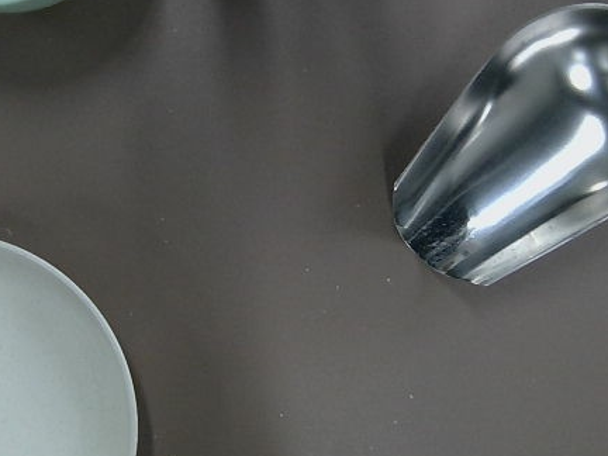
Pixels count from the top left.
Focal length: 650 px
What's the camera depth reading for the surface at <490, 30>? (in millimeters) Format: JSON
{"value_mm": 351}
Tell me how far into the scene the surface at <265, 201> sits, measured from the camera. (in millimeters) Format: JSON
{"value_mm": 350}
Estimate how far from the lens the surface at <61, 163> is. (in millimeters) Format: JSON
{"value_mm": 352}
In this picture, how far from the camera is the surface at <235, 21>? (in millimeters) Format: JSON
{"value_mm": 352}
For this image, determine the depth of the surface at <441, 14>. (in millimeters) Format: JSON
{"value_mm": 351}
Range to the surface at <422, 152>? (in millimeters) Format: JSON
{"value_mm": 332}
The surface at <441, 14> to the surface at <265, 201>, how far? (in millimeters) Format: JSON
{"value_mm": 136}
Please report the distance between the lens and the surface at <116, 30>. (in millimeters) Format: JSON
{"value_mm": 353}
